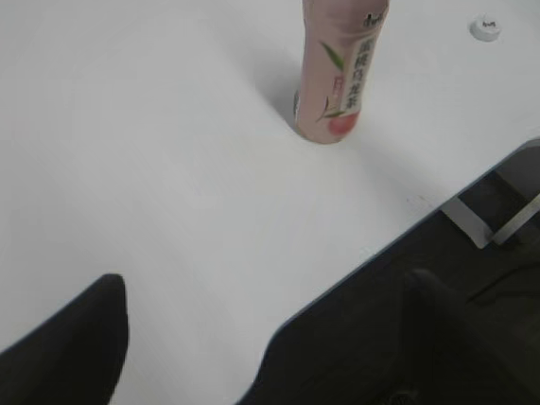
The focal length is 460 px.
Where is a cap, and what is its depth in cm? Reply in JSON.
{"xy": [485, 29], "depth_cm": 47.5}
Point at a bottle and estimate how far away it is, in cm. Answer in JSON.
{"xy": [340, 53], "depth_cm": 32.5}
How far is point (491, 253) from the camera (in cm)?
109.9
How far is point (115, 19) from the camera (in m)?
0.515
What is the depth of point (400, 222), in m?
0.372
